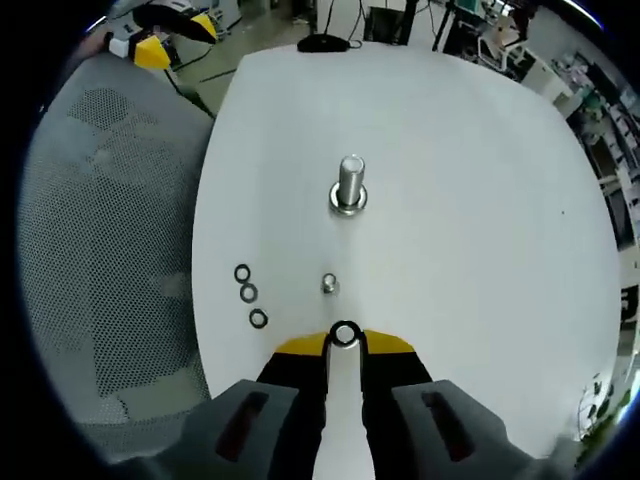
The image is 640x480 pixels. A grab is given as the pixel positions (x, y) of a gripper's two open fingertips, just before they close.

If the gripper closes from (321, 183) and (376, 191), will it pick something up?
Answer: Yes

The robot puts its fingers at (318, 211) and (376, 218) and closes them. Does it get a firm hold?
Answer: No

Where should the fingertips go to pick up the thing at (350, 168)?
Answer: [[325, 182], [372, 189]]

